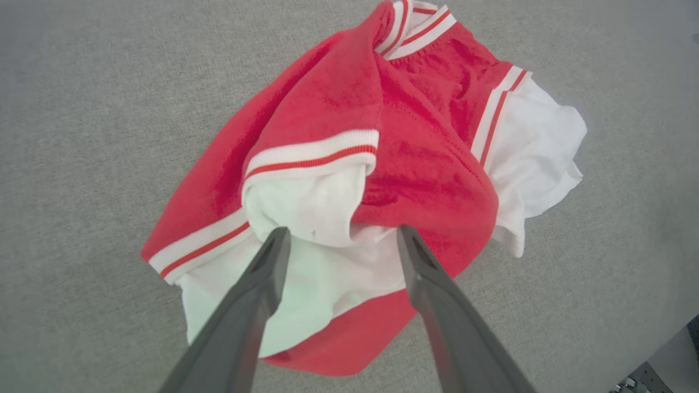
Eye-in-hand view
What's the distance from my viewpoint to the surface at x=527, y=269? 19.9 centimeters
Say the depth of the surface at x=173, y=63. 19.6 centimeters
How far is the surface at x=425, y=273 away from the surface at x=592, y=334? 22.9 centimeters
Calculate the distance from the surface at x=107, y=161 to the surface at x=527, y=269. 30.5 centimeters
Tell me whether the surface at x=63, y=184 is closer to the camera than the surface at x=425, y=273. no
